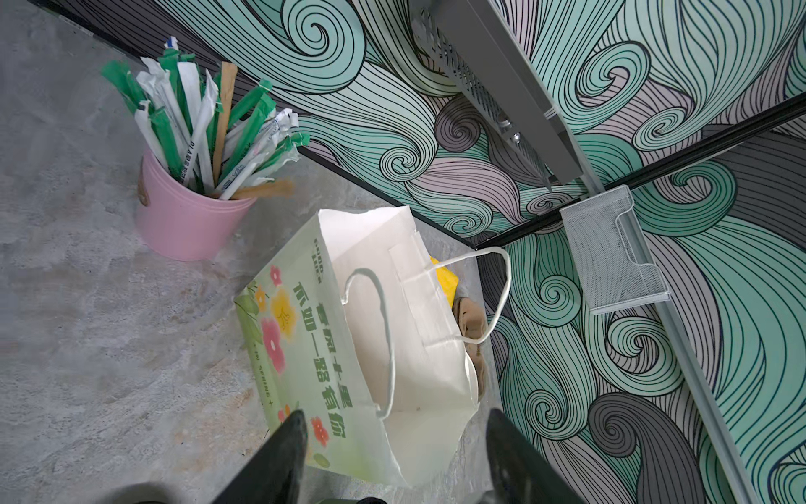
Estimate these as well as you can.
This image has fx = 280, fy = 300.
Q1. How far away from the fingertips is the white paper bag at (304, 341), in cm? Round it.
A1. Roughly 20 cm

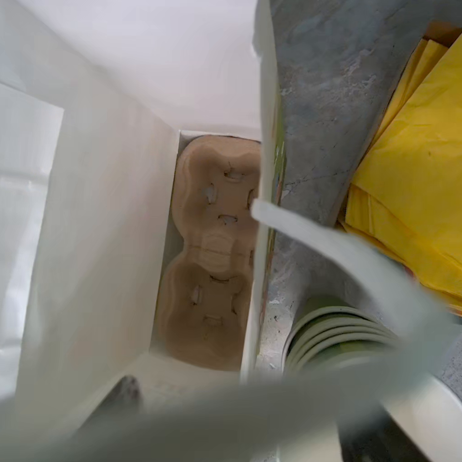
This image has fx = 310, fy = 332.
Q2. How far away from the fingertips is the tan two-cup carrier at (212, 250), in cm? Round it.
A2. Roughly 21 cm

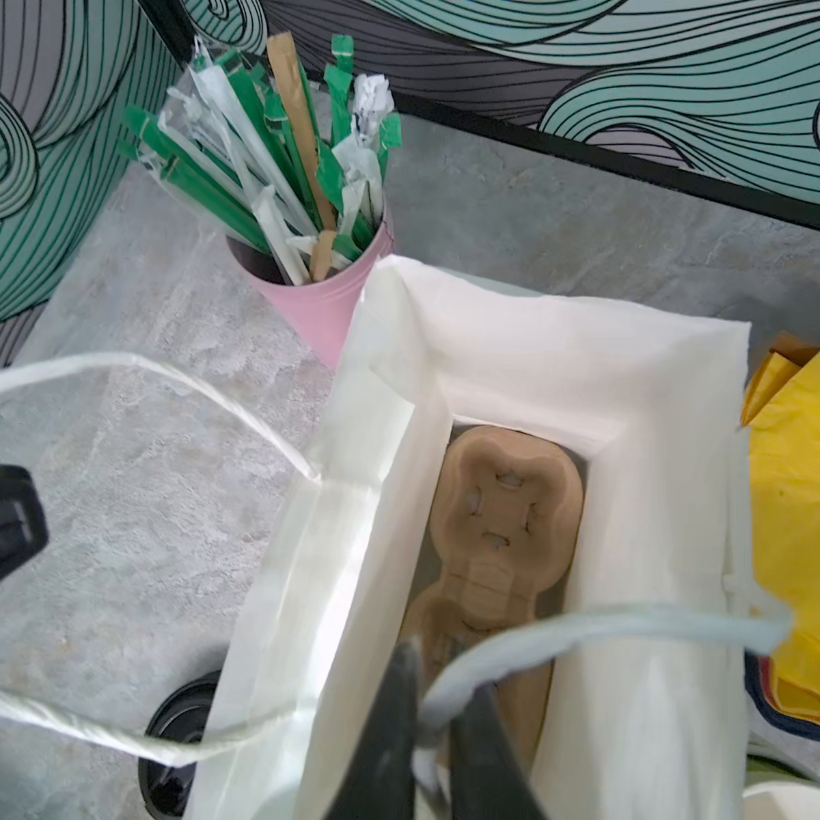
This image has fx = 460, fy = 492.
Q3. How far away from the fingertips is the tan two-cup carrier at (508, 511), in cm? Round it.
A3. Roughly 26 cm

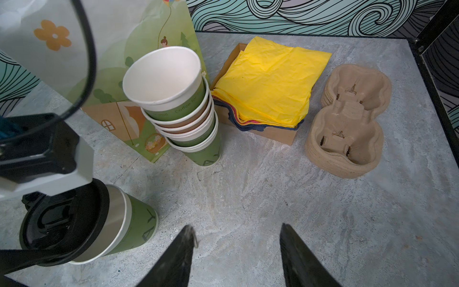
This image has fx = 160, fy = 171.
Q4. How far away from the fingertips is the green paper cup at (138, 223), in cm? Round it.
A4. Roughly 21 cm

